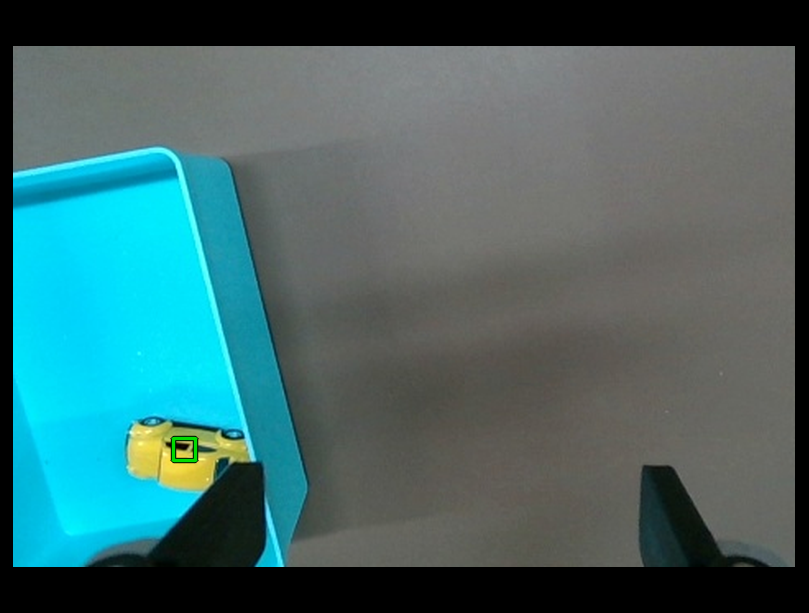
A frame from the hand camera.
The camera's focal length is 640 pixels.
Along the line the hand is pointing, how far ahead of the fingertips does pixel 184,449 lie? The gripper's remaining advance to be level with pixel 184,449 is 0.339 m.
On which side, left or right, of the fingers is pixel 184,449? In this image, pixel 184,449 sits on the gripper's left.
